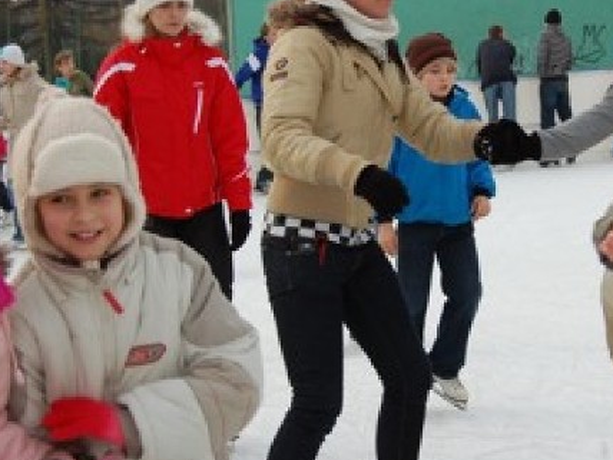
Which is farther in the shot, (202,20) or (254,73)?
(254,73)

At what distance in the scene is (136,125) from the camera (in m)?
4.76

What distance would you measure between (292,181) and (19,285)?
1.17 m

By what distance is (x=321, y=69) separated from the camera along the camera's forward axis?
3.25 m

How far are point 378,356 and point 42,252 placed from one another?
1.34 m

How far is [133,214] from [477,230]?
27.6ft

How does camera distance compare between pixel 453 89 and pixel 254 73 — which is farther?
pixel 254 73

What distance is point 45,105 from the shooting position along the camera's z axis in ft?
7.65

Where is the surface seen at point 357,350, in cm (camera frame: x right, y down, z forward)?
(22, 53, 647)

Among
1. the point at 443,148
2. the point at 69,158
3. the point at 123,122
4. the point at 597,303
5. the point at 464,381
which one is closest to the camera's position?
the point at 69,158

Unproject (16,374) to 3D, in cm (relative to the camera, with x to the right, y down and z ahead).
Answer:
(-41, 20, 211)

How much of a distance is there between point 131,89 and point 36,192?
8.40 feet

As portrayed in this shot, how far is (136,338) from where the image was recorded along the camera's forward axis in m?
2.25

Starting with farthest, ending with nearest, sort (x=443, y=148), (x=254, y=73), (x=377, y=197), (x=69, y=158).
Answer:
(x=254, y=73)
(x=443, y=148)
(x=377, y=197)
(x=69, y=158)

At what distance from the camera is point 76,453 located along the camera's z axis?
2141mm

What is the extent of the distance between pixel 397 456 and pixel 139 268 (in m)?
1.39

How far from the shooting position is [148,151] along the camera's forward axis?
475 centimetres

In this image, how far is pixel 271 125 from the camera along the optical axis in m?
3.20

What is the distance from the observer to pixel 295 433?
3.36 m

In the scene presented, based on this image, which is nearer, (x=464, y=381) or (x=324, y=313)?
(x=324, y=313)

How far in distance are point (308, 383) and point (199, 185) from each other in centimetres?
155

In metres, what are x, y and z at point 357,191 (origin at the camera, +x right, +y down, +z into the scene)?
(0.10, -0.08, 2.97)

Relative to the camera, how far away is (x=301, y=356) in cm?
333
